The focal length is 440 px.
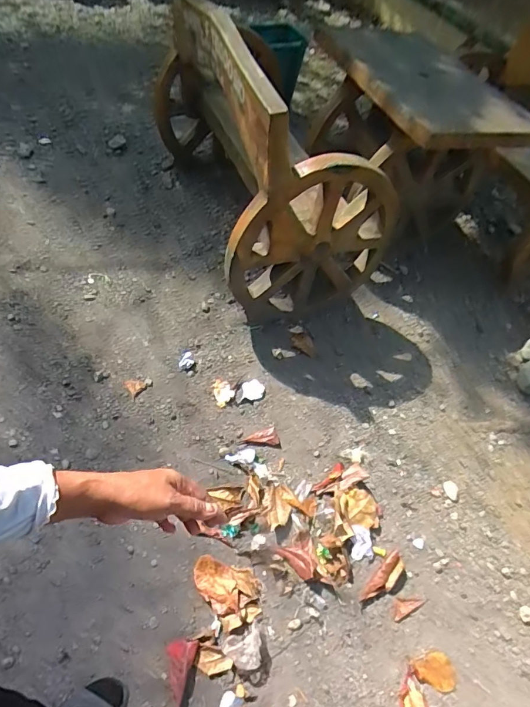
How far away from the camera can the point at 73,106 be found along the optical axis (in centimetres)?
243.7

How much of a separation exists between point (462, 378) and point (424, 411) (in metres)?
0.267

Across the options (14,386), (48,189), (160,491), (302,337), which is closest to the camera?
(160,491)

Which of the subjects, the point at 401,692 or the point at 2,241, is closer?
the point at 401,692

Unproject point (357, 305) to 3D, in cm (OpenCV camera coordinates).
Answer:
(38.9, -19.2, 189.6)

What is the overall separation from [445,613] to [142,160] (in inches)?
93.01

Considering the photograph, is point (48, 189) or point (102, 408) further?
point (48, 189)

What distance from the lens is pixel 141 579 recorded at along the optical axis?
3.643 ft

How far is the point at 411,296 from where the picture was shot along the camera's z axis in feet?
6.847

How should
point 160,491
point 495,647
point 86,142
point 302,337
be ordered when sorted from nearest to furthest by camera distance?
point 160,491 < point 495,647 < point 302,337 < point 86,142

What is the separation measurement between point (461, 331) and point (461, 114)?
2.715 feet

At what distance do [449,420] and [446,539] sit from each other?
0.462 metres

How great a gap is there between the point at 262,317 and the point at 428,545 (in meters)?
1.008

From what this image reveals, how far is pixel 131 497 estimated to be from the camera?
0.418 m

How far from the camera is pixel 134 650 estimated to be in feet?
3.293

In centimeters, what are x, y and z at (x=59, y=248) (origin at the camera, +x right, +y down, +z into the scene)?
(-86.6, -43.5, 186.7)

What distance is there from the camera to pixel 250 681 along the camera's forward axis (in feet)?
3.324

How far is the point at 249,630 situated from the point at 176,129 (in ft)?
7.274

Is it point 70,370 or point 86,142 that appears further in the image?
point 86,142

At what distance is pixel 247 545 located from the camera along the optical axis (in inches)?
47.88

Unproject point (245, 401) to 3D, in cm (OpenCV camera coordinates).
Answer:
(-7.0, 17.9, 156.0)

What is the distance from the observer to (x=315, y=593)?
1177 millimetres

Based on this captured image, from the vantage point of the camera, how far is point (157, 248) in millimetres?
2011
